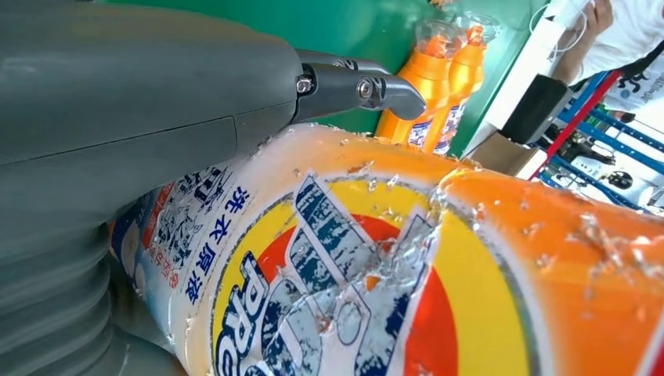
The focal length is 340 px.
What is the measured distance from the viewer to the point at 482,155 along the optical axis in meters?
1.055

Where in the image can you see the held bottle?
[408, 274]
